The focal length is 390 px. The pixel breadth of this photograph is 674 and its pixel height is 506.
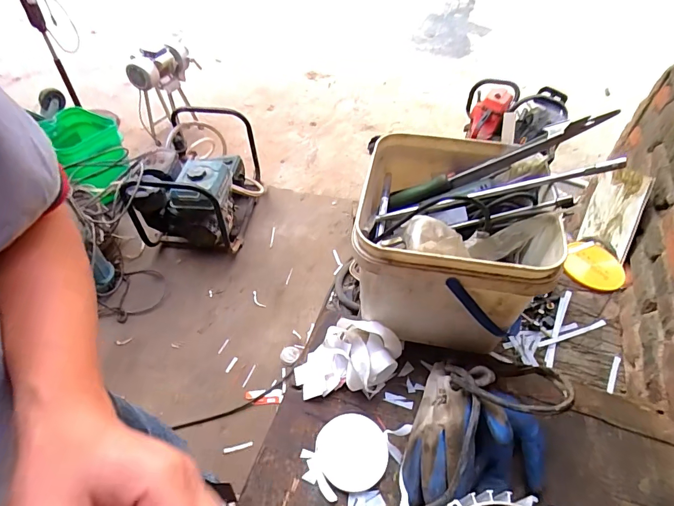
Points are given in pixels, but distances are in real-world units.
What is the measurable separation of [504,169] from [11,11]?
1670mm

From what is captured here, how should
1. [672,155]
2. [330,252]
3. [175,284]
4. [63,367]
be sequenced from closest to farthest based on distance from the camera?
[63,367] < [672,155] < [175,284] < [330,252]

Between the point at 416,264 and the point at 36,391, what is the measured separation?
0.998ft

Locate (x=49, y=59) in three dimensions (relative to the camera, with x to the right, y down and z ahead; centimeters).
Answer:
(-104.8, -70.4, 143.2)

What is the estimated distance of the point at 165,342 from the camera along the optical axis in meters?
1.360

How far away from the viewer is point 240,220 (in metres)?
1.677

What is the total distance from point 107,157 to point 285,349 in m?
0.911

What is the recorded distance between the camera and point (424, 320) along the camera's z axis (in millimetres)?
481

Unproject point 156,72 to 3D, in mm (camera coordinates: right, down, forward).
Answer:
(-746, -746, 1622)

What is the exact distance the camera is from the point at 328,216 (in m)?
1.819

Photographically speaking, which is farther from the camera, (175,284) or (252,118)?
(252,118)

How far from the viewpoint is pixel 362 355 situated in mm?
485

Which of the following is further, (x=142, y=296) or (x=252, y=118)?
(x=252, y=118)

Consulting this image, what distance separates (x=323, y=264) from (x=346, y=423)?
1.191 metres

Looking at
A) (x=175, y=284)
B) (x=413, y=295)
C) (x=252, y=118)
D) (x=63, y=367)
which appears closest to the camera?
(x=63, y=367)

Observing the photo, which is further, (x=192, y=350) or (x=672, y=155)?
(x=192, y=350)

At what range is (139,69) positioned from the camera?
1645 millimetres

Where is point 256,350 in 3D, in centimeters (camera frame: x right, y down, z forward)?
(-28.2, 34.3, 138.1)

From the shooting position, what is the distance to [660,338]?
755 millimetres

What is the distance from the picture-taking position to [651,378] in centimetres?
75.5

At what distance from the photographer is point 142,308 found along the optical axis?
145.8 centimetres

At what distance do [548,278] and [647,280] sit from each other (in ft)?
2.196

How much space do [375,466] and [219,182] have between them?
1.185m
